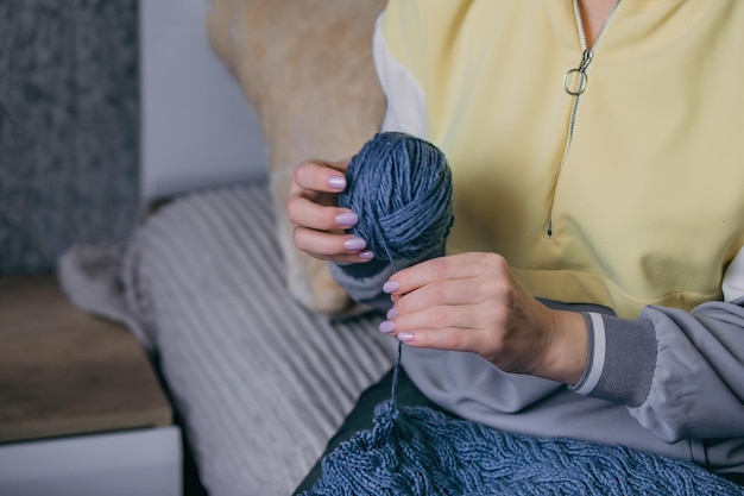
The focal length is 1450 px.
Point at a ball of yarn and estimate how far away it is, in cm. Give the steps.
Pixel: (399, 196)
Edges: (389, 132), (410, 259)
Apparent size = sqrt((410 - 389)^2 + (259 - 132)^2) = 129 px
Physical size ≈ 10.4 cm
Depth = focal length * physical size / apparent size = 1450 * 10.4 / 129 = 116.9 cm
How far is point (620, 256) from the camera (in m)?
1.21
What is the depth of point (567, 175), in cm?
122.4
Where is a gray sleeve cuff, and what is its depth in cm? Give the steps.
Pixel: (618, 359)
Edges: (617, 402), (620, 319)
Apparent size = sqrt((620 - 617)^2 + (402 - 319)^2) = 83 px
Physical size ≈ 6.6 cm
Depth = focal length * physical size / apparent size = 1450 * 6.6 / 83 = 115.3 cm
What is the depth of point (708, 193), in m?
1.18
